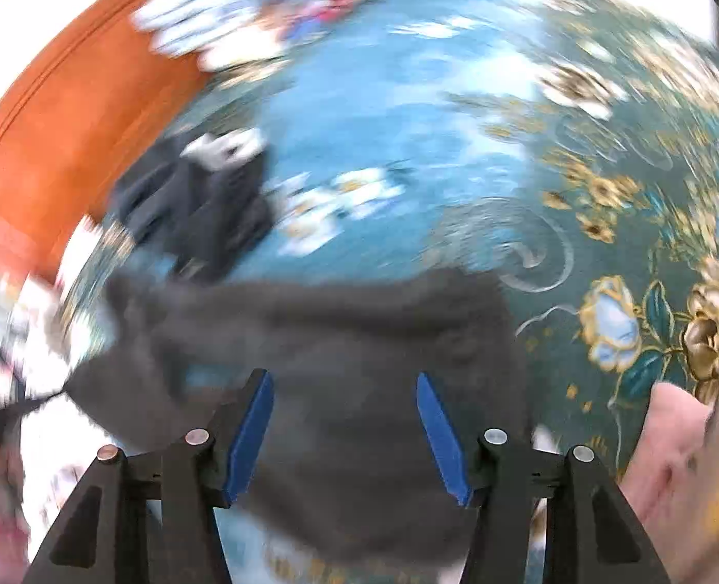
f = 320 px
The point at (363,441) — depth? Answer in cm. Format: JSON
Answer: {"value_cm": 25.1}
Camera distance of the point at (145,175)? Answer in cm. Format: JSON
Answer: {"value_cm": 47.8}
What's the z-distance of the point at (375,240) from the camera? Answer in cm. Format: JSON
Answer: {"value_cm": 35.4}
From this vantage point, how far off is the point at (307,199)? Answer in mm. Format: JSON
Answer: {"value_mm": 427}
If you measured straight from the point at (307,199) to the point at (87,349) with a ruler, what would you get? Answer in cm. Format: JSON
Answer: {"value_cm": 62.6}
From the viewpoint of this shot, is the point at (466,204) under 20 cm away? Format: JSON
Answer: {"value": false}
